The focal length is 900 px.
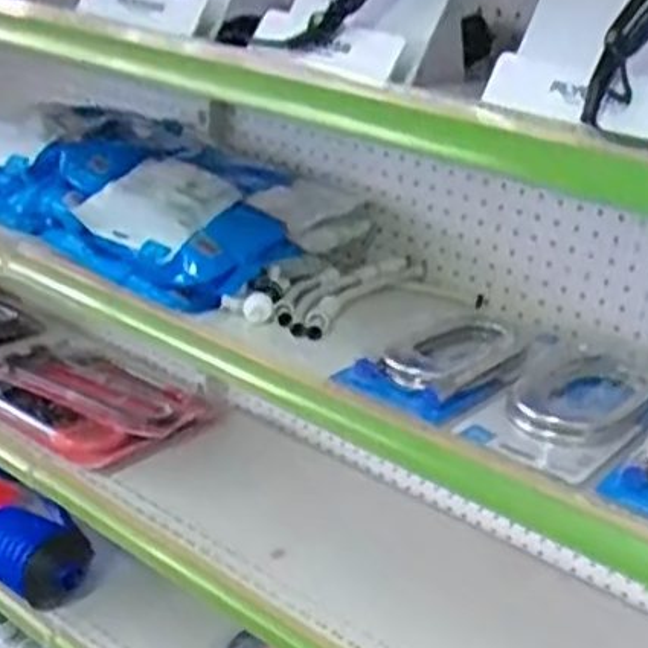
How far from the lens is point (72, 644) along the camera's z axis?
1.586 metres

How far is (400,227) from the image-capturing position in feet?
4.301

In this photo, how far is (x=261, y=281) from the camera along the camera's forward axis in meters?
1.164

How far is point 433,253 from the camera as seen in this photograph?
1.282m

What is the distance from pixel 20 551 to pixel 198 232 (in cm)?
87.7

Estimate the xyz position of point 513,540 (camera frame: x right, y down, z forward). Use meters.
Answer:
(0.284, 0.326, 1.318)

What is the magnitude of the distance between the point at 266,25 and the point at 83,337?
1110 millimetres

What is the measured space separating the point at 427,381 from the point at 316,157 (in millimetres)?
591

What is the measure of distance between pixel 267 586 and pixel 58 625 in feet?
1.794

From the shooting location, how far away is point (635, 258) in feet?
3.524

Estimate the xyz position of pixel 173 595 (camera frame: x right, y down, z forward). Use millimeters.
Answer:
(-284, 510, 1649)

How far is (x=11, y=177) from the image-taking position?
137.8 cm

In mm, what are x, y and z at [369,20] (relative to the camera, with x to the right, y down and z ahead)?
(44, -277, 889)

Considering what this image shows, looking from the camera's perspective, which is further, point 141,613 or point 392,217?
point 141,613

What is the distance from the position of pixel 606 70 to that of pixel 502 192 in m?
0.433

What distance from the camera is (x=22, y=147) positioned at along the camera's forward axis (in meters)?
1.384

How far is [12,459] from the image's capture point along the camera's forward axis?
1.459m

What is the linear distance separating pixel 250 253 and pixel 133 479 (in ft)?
1.578

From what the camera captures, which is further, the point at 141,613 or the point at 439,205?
the point at 141,613

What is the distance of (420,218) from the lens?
1276 millimetres
